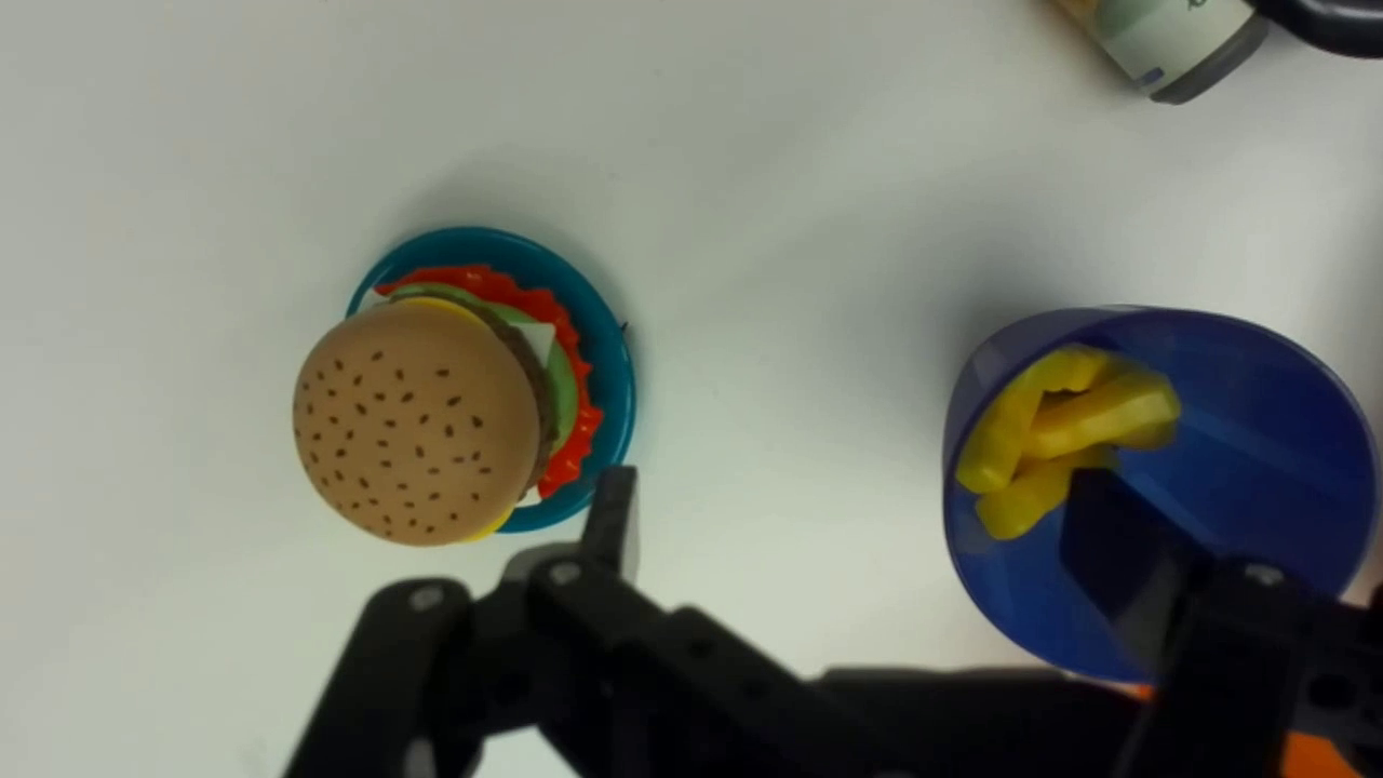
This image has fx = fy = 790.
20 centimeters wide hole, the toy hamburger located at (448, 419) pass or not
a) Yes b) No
a
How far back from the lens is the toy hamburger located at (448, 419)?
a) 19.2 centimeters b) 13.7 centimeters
a
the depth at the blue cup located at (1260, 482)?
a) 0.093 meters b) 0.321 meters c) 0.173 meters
c
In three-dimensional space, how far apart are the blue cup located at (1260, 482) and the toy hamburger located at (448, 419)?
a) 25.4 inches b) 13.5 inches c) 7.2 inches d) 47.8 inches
c
